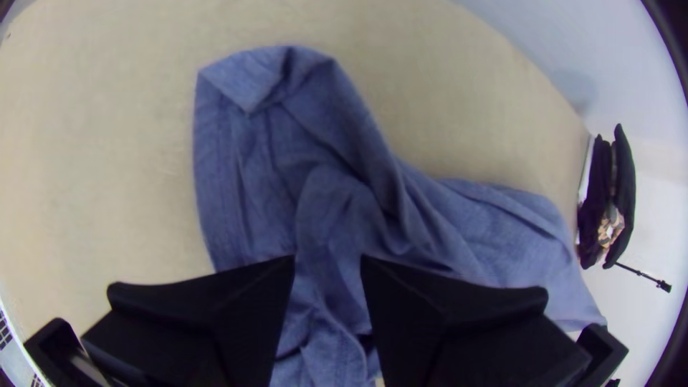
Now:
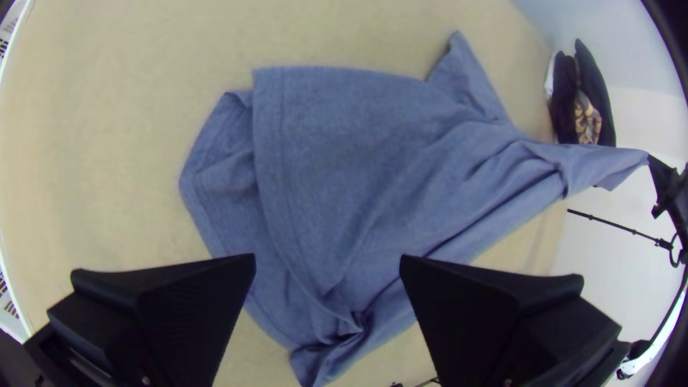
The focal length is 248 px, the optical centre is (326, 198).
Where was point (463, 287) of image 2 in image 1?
on the gripper
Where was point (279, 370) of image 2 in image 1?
out of view
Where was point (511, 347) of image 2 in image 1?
on the gripper
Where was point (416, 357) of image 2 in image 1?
out of view
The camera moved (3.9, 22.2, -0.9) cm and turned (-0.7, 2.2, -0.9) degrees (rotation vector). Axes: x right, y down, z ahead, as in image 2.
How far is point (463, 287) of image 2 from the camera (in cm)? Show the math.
Match in image 1: it moves with the camera, so can't triangulate
Estimated depth: about 6.0 cm
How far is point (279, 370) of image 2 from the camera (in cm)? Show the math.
Match in image 1: out of view, so can't triangulate
Estimated depth: about 23.9 cm
